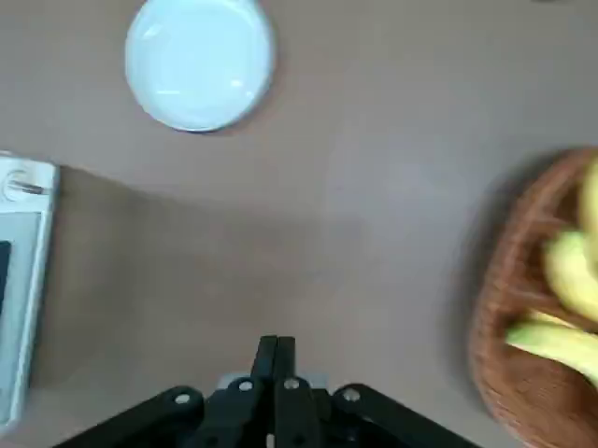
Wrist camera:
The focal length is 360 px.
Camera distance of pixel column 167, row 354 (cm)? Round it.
48 cm
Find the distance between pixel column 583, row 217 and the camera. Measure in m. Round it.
0.36 m
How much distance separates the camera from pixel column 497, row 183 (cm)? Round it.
41 cm
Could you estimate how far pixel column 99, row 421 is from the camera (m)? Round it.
0.49 m
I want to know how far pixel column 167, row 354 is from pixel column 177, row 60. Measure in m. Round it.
0.38 m
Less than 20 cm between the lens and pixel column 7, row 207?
no
